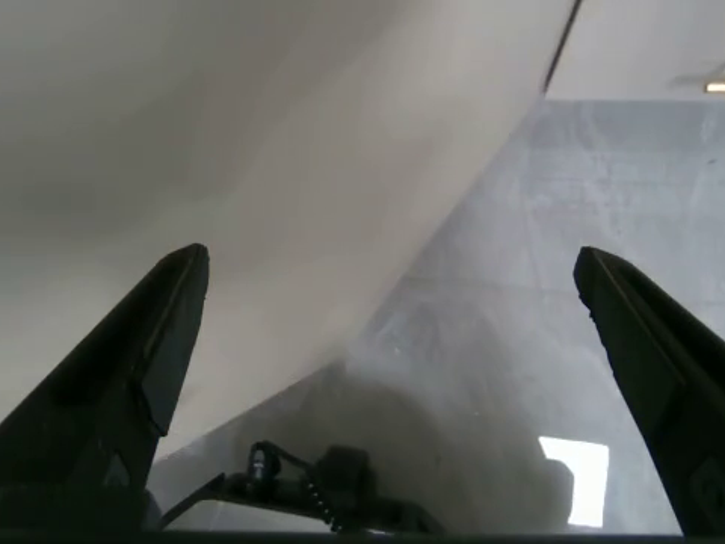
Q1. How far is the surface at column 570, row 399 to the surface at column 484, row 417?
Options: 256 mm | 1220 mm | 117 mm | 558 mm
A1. 117 mm

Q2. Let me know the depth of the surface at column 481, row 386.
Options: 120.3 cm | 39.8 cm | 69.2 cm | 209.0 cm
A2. 69.2 cm

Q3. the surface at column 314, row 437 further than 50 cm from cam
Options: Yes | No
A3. Yes

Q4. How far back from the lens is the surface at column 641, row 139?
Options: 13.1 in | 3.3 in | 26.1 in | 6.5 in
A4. 26.1 in

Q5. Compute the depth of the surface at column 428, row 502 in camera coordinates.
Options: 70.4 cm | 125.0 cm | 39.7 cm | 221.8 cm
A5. 70.4 cm

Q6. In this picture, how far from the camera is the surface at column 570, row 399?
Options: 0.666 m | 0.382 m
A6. 0.666 m

